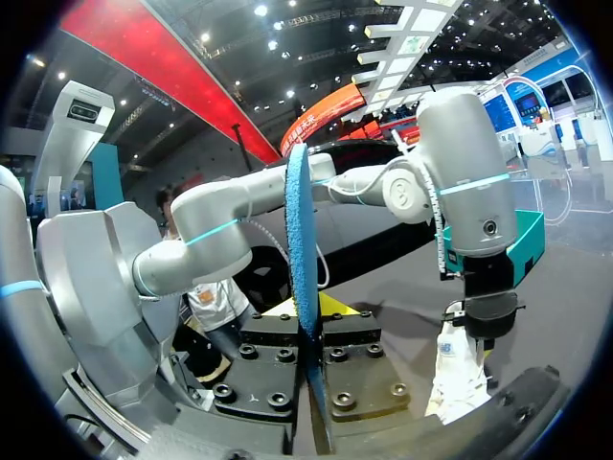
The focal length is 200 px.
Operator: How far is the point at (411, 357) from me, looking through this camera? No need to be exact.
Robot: approx. 0.4 m
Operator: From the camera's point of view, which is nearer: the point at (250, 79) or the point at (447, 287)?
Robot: the point at (447, 287)
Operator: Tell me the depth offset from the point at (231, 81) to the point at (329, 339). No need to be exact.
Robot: approx. -4.2 m
